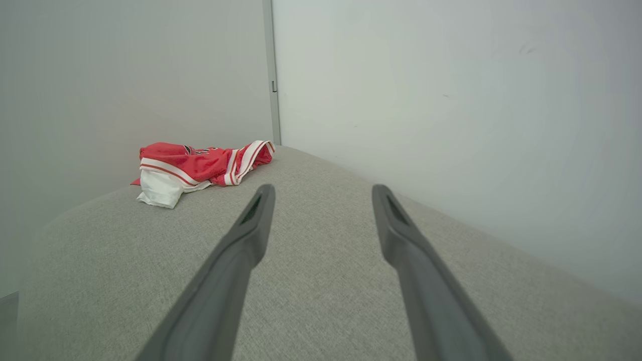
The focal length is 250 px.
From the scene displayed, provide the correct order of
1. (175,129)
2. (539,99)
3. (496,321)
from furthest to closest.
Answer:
(175,129)
(539,99)
(496,321)

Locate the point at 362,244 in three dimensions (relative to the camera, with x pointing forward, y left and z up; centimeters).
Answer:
(31.9, -5.4, -8.2)

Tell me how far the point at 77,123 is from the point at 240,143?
40.7 centimetres

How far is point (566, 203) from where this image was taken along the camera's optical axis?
395mm

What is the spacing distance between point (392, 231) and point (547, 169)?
48.1 cm

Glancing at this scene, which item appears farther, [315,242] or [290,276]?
[315,242]

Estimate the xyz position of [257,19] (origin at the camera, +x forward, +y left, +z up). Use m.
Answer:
(0.711, 0.187, 0.478)

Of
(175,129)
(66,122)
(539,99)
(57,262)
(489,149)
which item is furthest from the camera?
(175,129)

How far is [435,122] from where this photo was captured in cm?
50.8

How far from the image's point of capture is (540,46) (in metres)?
0.362

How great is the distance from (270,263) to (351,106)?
48.9cm

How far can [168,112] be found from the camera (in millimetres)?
641

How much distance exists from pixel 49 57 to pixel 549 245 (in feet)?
3.331

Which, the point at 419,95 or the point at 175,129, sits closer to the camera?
the point at 419,95

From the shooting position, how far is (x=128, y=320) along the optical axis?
231 millimetres

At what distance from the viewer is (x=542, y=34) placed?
0.355 meters

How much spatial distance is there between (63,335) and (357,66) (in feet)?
2.187

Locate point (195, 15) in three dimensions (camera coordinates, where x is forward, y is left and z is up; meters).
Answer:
(0.602, 0.318, 0.418)

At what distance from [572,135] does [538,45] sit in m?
0.150

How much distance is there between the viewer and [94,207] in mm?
384

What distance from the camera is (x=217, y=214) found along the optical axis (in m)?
0.363

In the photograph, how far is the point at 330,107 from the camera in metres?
0.703
